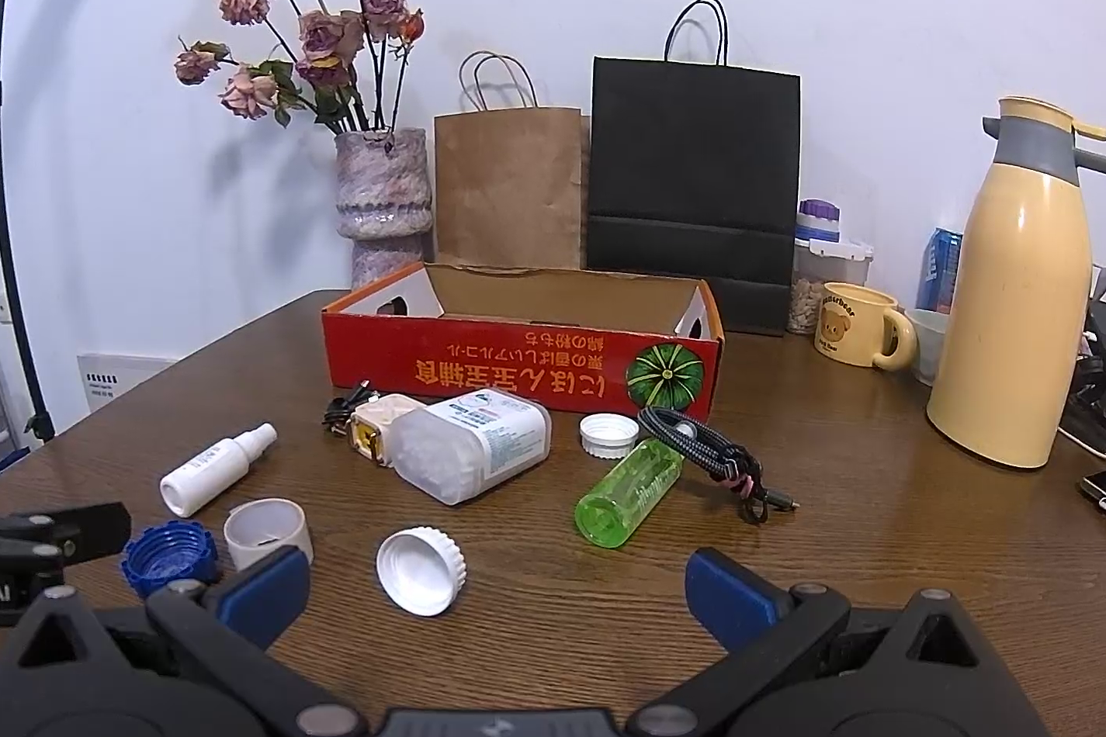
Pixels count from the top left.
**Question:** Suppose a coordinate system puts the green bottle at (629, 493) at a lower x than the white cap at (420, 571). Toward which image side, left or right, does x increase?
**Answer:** Left.

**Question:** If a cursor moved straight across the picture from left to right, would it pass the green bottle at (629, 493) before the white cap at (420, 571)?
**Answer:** No.

